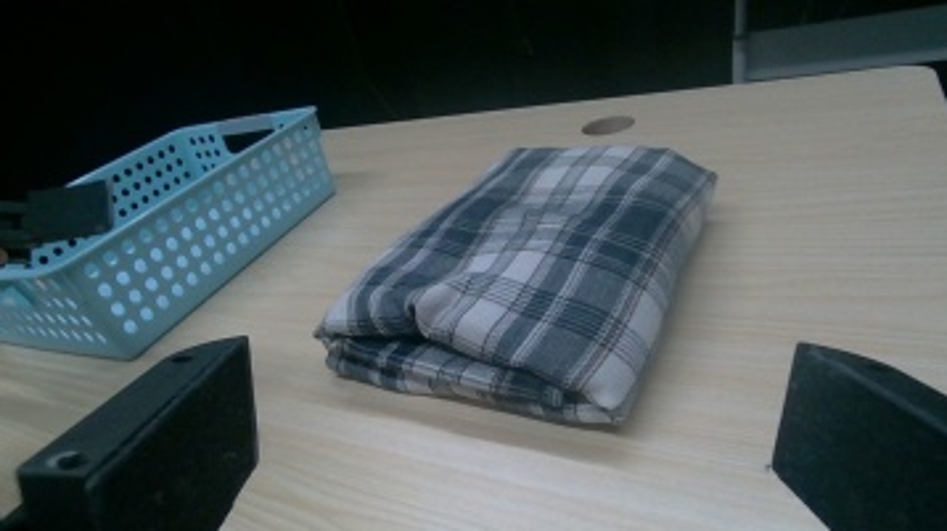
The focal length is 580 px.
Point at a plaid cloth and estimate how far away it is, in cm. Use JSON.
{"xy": [501, 313], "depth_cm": 26.3}
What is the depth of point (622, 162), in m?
0.341
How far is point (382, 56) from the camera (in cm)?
191.7
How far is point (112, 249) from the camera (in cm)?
38.7
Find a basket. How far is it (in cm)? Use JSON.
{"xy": [104, 289], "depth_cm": 38.5}
